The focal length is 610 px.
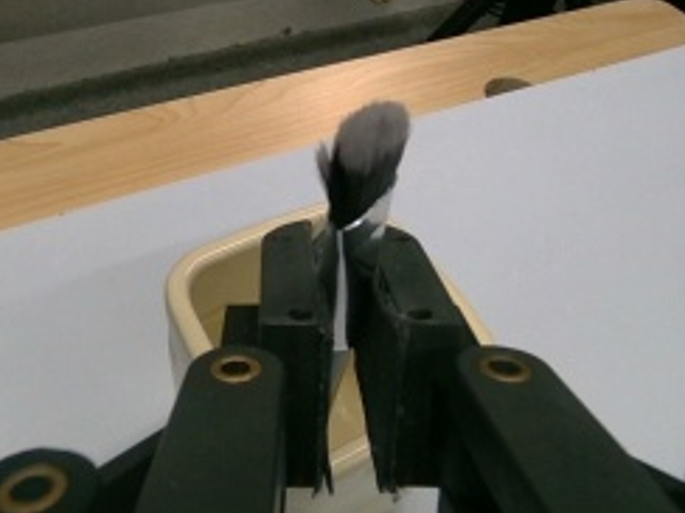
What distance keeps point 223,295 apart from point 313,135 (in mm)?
238

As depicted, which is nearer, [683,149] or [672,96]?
[683,149]

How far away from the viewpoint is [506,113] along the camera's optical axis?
1.415ft

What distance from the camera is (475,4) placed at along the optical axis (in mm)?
1454

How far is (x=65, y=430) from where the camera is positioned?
0.249 m

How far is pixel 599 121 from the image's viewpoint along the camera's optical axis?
443 mm

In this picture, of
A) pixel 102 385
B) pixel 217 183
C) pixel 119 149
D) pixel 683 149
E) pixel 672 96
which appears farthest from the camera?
pixel 672 96

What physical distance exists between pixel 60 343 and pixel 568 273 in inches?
10.53

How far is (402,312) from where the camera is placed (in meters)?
0.083

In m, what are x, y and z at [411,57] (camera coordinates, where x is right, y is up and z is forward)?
(0.053, 0.160, 0.493)

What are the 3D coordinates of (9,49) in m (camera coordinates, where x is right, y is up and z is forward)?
(-0.769, 0.481, 1.312)

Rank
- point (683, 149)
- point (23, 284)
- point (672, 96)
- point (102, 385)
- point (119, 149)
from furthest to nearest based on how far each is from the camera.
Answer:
point (672, 96) → point (683, 149) → point (119, 149) → point (23, 284) → point (102, 385)

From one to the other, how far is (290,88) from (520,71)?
190mm

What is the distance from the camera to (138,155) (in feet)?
1.244

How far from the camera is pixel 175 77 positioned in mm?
1340

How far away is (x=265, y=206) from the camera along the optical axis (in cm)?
34.4

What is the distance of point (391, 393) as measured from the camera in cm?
8.4

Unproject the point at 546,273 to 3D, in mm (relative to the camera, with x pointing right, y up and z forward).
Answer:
(109, -9, 347)

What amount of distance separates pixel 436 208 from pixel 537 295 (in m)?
0.074

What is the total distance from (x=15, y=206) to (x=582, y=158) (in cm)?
35.7

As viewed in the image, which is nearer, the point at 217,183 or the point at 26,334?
the point at 26,334

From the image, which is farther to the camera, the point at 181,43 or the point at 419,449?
the point at 181,43

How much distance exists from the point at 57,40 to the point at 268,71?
0.505 metres
